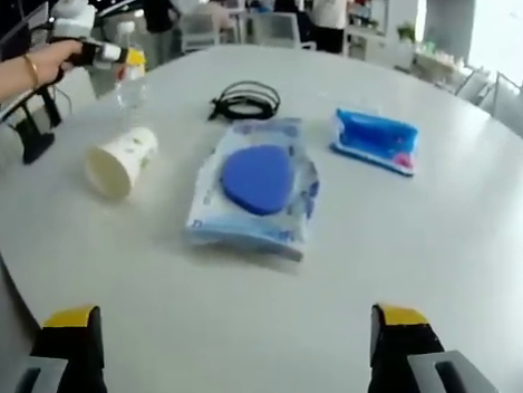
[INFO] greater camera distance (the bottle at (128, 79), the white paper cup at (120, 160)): bottle
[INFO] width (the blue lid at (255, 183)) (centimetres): 8
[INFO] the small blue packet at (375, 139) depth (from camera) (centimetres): 29
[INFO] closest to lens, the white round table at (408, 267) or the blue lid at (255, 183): white round table
